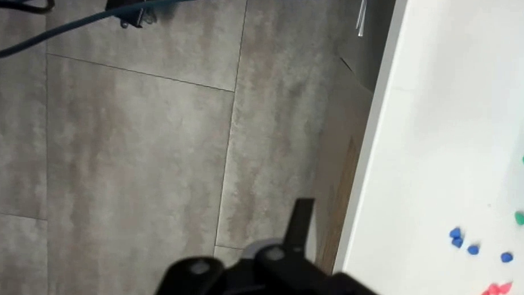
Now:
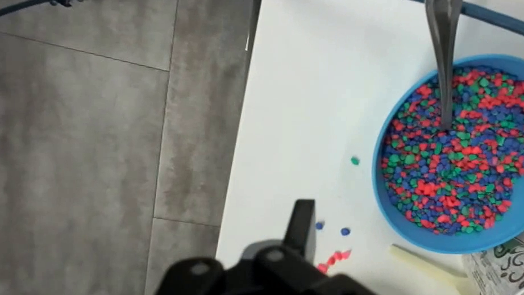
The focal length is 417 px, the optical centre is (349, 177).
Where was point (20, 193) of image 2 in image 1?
[86, 221]
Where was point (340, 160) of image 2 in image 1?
[507, 161]
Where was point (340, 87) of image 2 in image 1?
[517, 58]
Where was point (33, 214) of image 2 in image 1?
[98, 242]
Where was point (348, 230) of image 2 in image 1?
[511, 255]
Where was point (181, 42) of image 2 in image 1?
[246, 61]
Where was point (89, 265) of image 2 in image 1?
out of view
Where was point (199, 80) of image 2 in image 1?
[264, 100]
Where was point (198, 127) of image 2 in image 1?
[262, 149]
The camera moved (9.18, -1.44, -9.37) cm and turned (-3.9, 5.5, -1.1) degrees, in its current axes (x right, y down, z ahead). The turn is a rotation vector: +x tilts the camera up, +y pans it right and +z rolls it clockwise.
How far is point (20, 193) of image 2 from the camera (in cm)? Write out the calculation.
Same point in image 1: (86, 221)
Lens distortion: small
Without the rotation = (86, 221) rotated by (3.9, -5.5, 1.1) degrees = (27, 189)
Parallax in x = 27 - 20 = 7 px, too small to triangulate
Depth: about 124.3 cm
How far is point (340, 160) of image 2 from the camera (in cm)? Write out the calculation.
Same point in image 1: (507, 161)
Lens distortion: small
Without the rotation = (507, 161) rotated by (3.9, -5.5, 1.1) degrees = (464, 136)
Parallax in x = 464 - 340 = 124 px
Pixels from centre = 464 - 349 = 115 px
Depth = (focal length * move right - pixels from centre * move ahead) / parallax = (417 * 9.18 - 115 * (-9.37)) / 124 = (3828.06 - (-1077.55)) / 124 = 4905.61 / 124 = 39.6 cm
